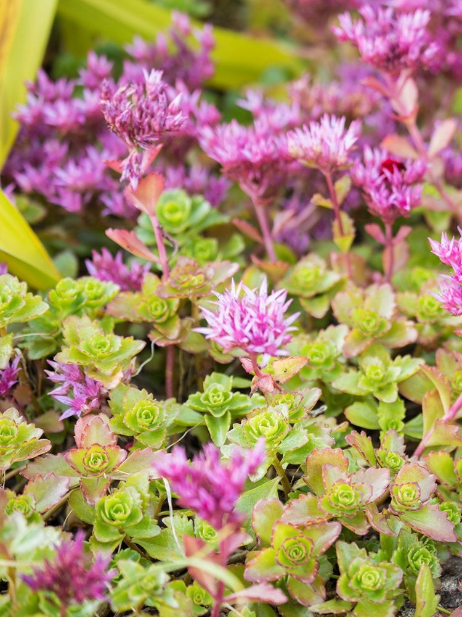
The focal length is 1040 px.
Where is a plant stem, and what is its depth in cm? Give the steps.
Pixel: (337, 215)
Edge pixels: (328, 173), (351, 277)
Apparent span = √((351 − 328)² + (277 − 173)²) = 107 px
Physical span ≈ 4.0 cm
Depth = focal length × physical span ÷ apparent span = 1040 × 4.0 ÷ 107 = 38.9 cm
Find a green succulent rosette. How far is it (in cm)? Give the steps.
Pixel: (377, 374)
Edge pixels: (334, 386), (422, 362)
Apparent span = √((422 − 334)² + (386 − 362)²) = 91 px
Physical span ≈ 3.2 cm
Depth = focal length × physical span ÷ apparent span = 1040 × 3.2 ÷ 91 = 36.6 cm
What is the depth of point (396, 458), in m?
0.333
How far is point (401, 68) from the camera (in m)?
0.409
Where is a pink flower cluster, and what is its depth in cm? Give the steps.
Pixel: (210, 480)
Edge pixels: (156, 469), (244, 482)
Apparent span = √((244 − 156)² + (482 − 469)²) = 89 px
Physical span ≈ 2.4 cm
Depth = focal length × physical span ÷ apparent span = 1040 × 2.4 ÷ 89 = 28.0 cm
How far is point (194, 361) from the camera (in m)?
0.394
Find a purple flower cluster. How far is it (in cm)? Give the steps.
Pixel: (141, 119)
Edge pixels: (135, 187), (146, 71)
Apparent span = √((146 − 135)² + (187 − 71)²) = 117 px
Physical span ≈ 3.9 cm
Depth = focal length × physical span ÷ apparent span = 1040 × 3.9 ÷ 117 = 34.7 cm
